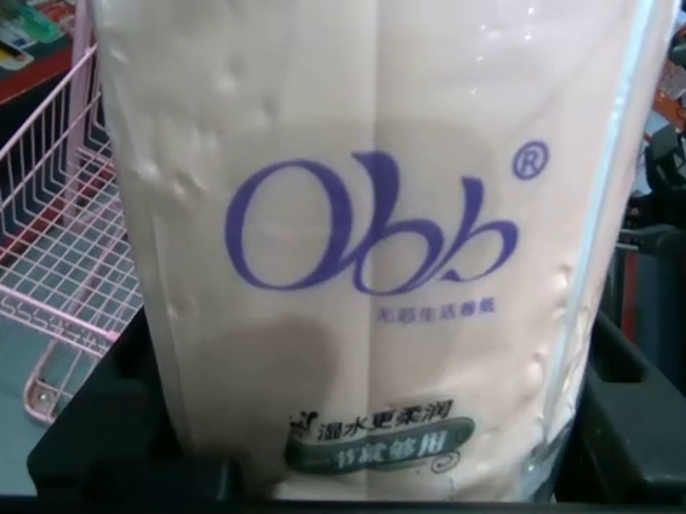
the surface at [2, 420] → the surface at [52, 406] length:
12.3 cm
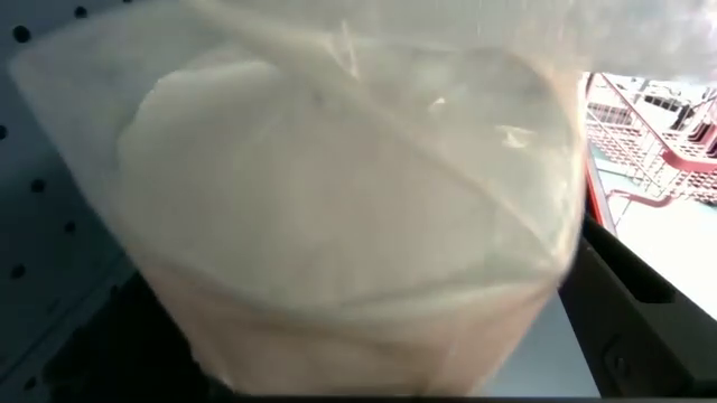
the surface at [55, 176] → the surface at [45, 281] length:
4.8 cm
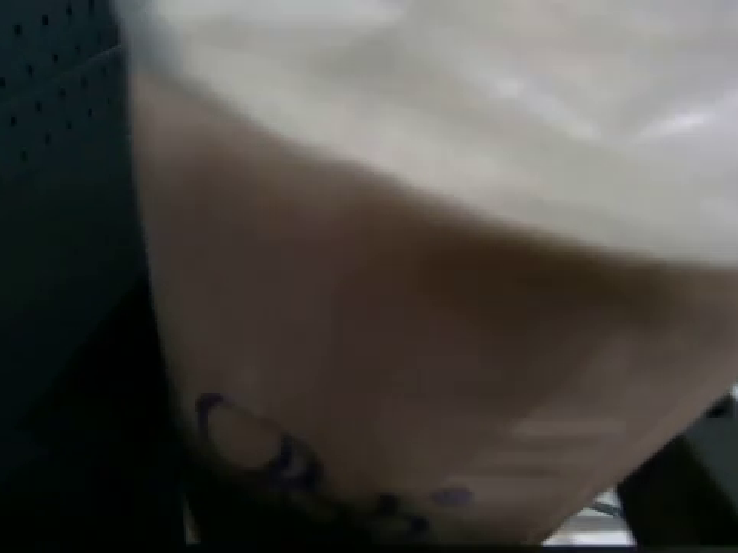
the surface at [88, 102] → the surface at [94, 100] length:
0.9 cm
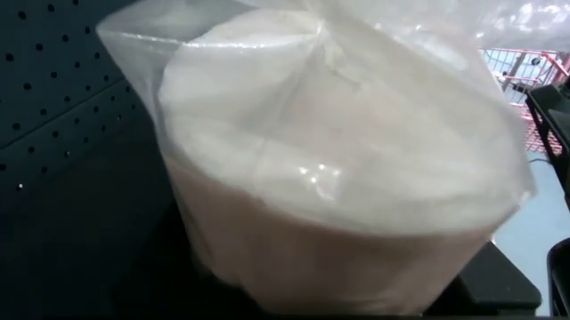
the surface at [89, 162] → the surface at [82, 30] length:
13.2 cm
